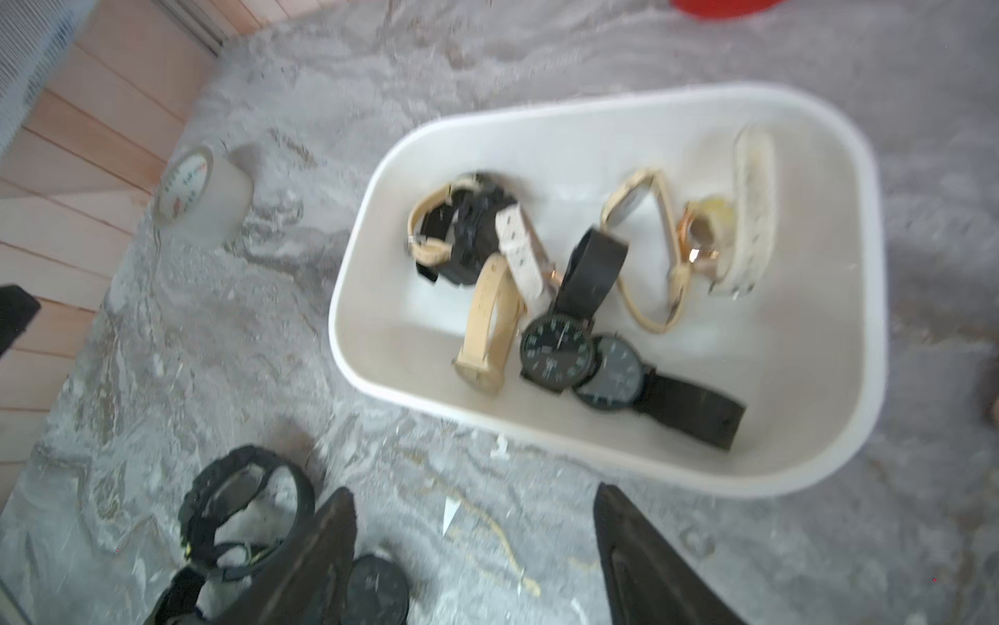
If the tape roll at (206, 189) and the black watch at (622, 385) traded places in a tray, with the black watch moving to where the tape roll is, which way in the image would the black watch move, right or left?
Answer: Left.
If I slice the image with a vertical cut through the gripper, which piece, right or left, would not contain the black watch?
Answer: Left.
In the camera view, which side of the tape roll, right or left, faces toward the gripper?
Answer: Right.
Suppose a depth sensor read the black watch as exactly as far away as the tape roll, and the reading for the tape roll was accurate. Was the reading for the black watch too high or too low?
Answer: Too high.
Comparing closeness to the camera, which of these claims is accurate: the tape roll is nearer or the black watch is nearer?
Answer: The black watch is nearer.
